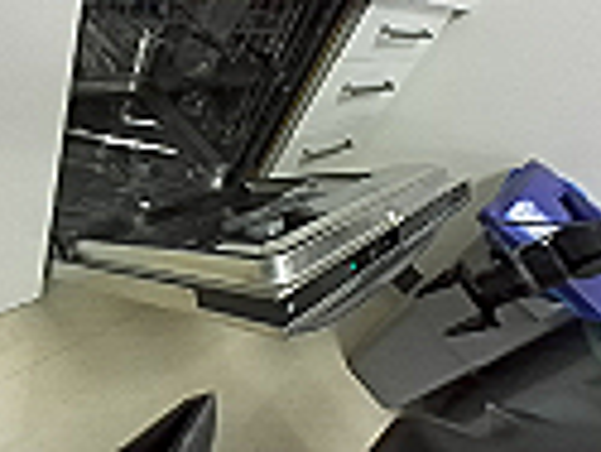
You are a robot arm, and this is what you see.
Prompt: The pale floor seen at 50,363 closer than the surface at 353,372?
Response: Yes.

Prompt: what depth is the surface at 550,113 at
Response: Around 4.2 feet.

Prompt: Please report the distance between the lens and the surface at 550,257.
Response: Around 2.2 feet.

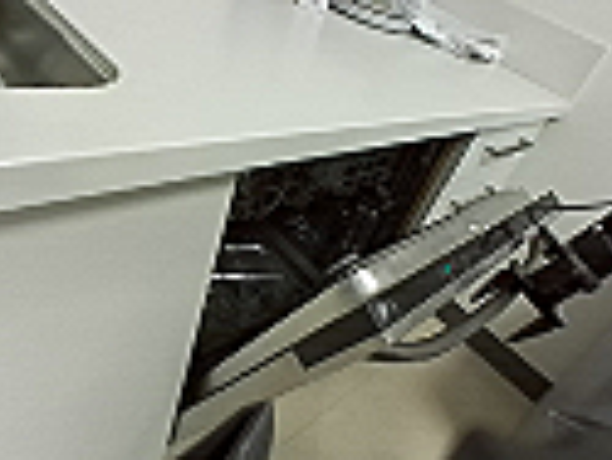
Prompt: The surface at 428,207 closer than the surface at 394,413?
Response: Yes.

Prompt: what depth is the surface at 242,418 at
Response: Around 0.4 feet.

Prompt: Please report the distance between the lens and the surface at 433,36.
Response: Around 3.7 feet.

